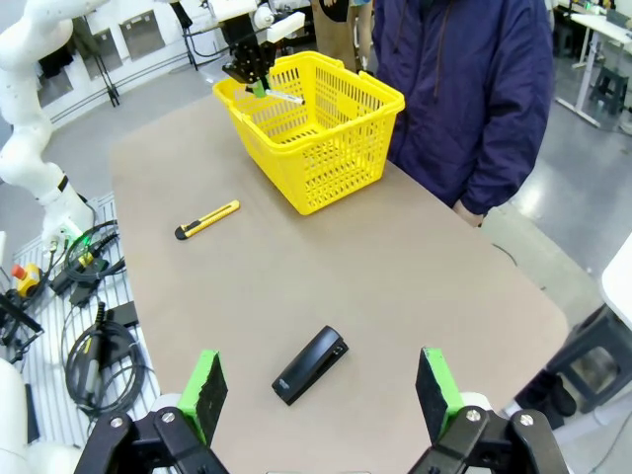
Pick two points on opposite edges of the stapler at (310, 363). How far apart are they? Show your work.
Physical size ≈ 11.5 cm
Edges: (278, 396), (340, 334)
Apparent size = √((340 − 278)² + (396 − 334)²) = 88 px
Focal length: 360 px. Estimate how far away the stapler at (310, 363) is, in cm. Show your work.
Depth = focal length × physical size / apparent size = 360 × 11.5 / 88 = 47.0 cm
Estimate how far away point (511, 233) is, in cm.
170.7
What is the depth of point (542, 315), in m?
0.48
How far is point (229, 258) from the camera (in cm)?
63.5
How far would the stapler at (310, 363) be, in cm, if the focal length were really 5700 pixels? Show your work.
Depth = focal length × physical size / apparent size = 5700 × 11.5 / 88 = 744.9 cm
